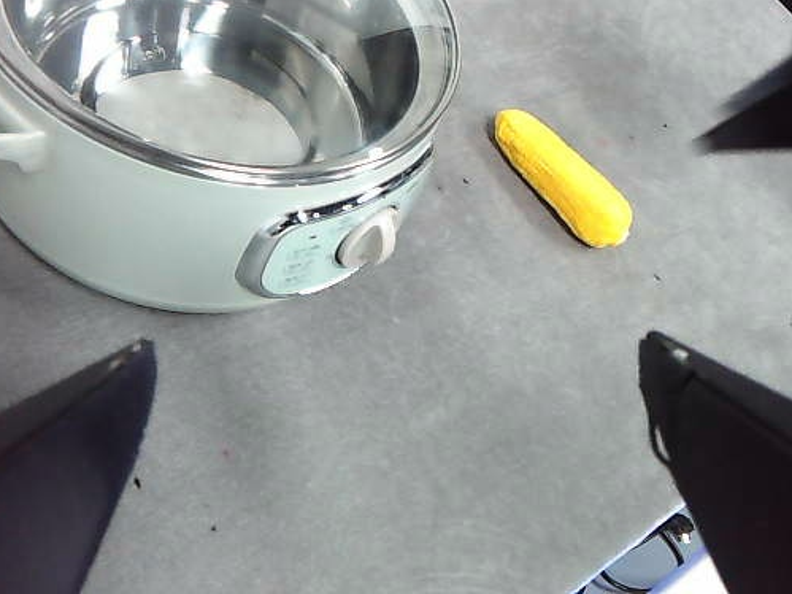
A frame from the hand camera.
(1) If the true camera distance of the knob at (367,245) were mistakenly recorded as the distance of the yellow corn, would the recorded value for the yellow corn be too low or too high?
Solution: too low
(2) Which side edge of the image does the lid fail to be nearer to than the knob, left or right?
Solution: right
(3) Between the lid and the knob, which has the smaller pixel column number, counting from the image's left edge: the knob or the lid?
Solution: the lid
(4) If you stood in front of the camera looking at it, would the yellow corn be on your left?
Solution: yes
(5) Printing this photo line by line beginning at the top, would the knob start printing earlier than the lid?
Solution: no
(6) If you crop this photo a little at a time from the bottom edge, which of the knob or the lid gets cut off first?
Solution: the knob
